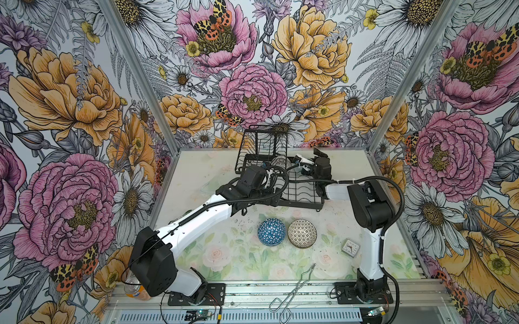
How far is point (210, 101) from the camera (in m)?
1.036
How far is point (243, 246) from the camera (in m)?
0.869
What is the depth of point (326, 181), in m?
0.854
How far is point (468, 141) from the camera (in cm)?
68.4
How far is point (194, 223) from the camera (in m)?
0.481
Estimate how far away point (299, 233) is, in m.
0.877
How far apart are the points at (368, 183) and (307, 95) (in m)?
0.567
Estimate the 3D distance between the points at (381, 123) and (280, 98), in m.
0.583
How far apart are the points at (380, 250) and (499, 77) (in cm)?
60.8
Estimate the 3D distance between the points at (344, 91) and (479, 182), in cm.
61.9
